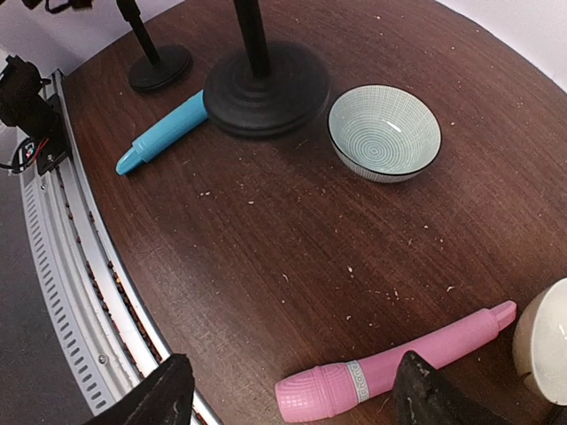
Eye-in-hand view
Farther from the gripper's fingertips: the pink microphone or the white bowl at (384,132)?
Answer:
The white bowl.
If the white bowl at (384,132) had to go to where the stand at (267,90) is, what would the move be in the camera's left/right, up/down and forward/back directions?
Answer:
Left by 12.5 cm, up by 1.6 cm and back by 7.1 cm.
